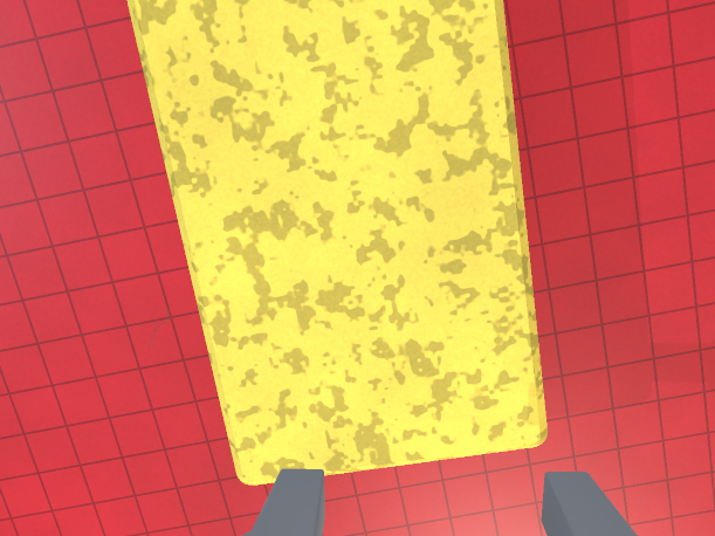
The sponge at (350,220) is at a depth of 0.141 metres.
From the lens, the spot at (664,76) is about 0.157 metres away.
The scene depth at the spot at (632,322) is 0.172 metres.
